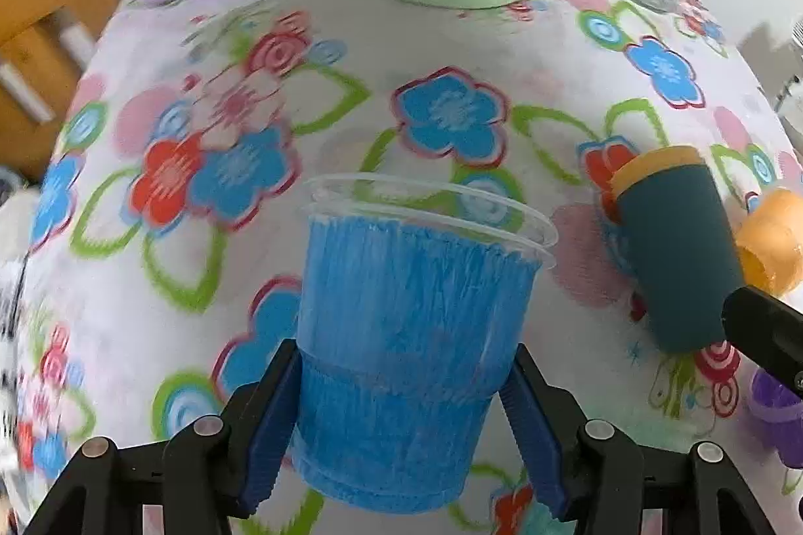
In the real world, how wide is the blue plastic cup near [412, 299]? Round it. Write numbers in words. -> Five centimetres
